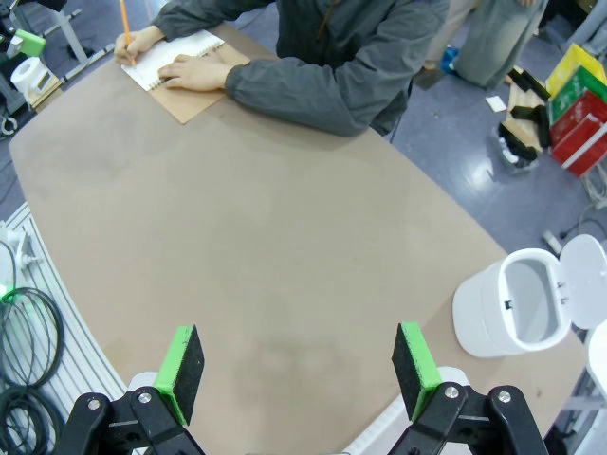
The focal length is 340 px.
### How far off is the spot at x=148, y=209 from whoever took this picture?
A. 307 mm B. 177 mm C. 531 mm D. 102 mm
C. 531 mm

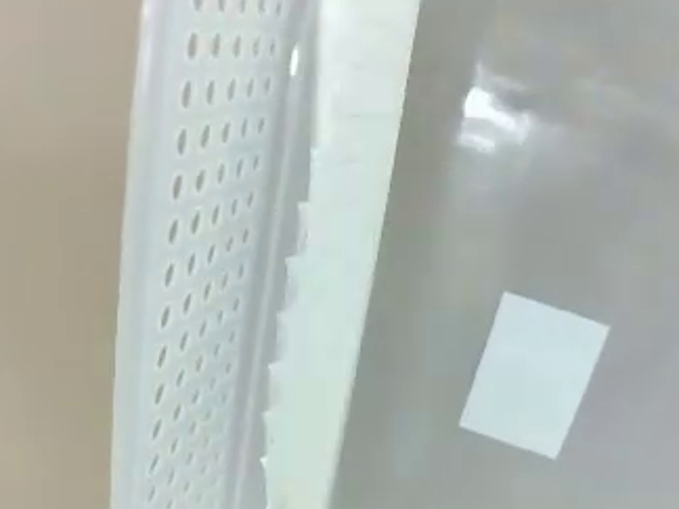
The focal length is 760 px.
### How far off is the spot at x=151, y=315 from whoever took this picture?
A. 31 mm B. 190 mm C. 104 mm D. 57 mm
B. 190 mm

